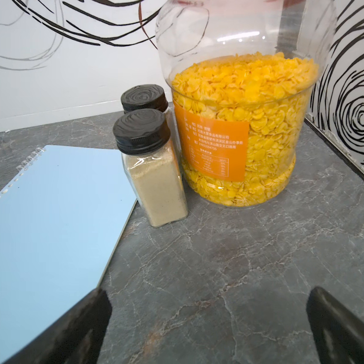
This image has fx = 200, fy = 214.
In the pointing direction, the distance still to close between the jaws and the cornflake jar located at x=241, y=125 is 3.6 inches.
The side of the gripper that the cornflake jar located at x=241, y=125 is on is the right.
